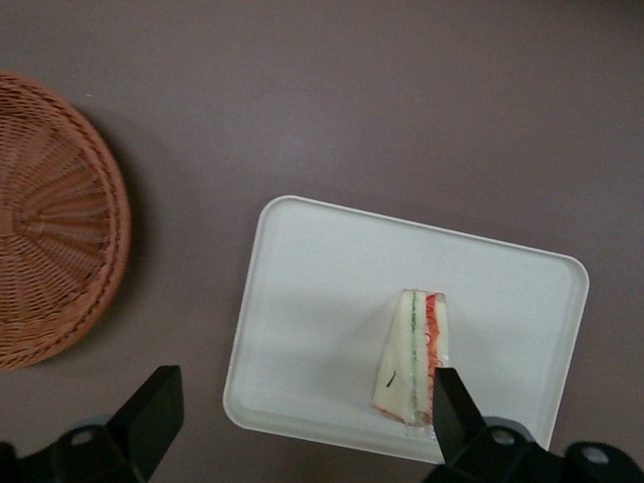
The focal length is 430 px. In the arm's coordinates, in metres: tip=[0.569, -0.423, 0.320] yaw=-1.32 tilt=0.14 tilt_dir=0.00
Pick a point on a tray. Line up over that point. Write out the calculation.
Tray: at (318, 296)
Where the gripper would land: (321, 274)
Gap right in the image ≈ -0.002 m
Gap up in the image ≈ -0.025 m
Image right, in the arm's axes = (cos(yaw), sin(yaw)) = (cos(-1.32), sin(-1.32)) = (0.248, -0.969)
Image up, in the arm's axes = (-sin(yaw), cos(yaw)) = (0.969, 0.248)
Move = gap right × image right + gap up × image up = -0.002 × (0.248, -0.969) + (-0.025) × (0.969, 0.248) = (-0.025, -0.004) m
Goal = tip + move = (0.569, -0.423) + (-0.025, -0.004) = (0.544, -0.427) m
Length of the move = √((-0.025)² + (-0.004)²) = 0.025 m
Already lined up (within 0.02 m)? 0.025 ≥ 0.02, so no
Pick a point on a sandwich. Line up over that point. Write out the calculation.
Sandwich: at (412, 354)
Where the gripper would land: (321, 274)
Gap right in the image ≈ 0.096 m
Gap up in the image ≈ -0.082 m
Image right, in the arm's axes = (cos(yaw), sin(yaw)) = (cos(-1.32), sin(-1.32)) = (0.248, -0.969)
Image up, in the arm's axes = (-sin(yaw), cos(yaw)) = (0.969, 0.248)
Move = gap right × image right + gap up × image up = 0.096 × (0.248, -0.969) + (-0.082) × (0.969, 0.248) = (-0.056, -0.113) m
Goal = tip + move = (0.569, -0.423) + (-0.056, -0.113) = (0.513, -0.536) m
Length of the move = √((-0.056)² + (-0.113)²) = 0.126 m
Already lined up (within 0.02 m)? 0.126 ≥ 0.02, so no
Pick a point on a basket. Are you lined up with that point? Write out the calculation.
Basket: at (42, 263)
Where the gripper would land: (321, 274)
Gap right in the image ≈ -0.295 m
Gap up in the image ≈ 0.018 m
Image right, in the arm's axes = (cos(yaw), sin(yaw)) = (cos(-1.32), sin(-1.32)) = (0.248, -0.969)
Image up, in the arm's axes = (-sin(yaw), cos(yaw)) = (0.969, 0.248)
Move = gap right × image right + gap up × image up = -0.295 × (0.248, -0.969) + 0.018 × (0.969, 0.248) = (-0.056, 0.290) m
Goal = tip + move = (0.569, -0.423) + (-0.056, 0.290) = (0.513, -0.133) m
Length of the move = √((-0.056)² + 0.290²) = 0.295 m
Lined up (within 0.02 m)? 0.295 ≥ 0.02, so no
